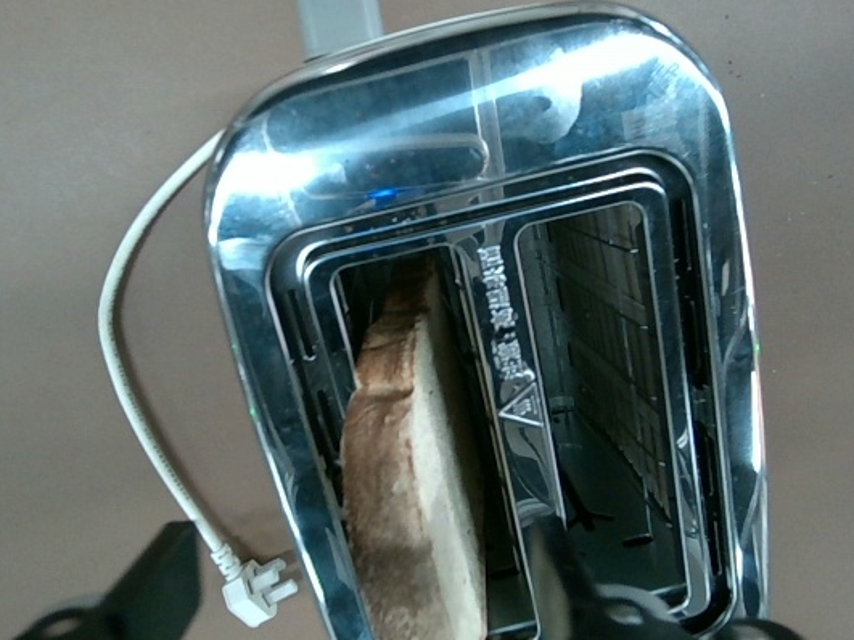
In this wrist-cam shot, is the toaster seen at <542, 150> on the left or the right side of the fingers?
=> right
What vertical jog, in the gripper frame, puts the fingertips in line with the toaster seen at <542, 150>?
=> 102 mm up
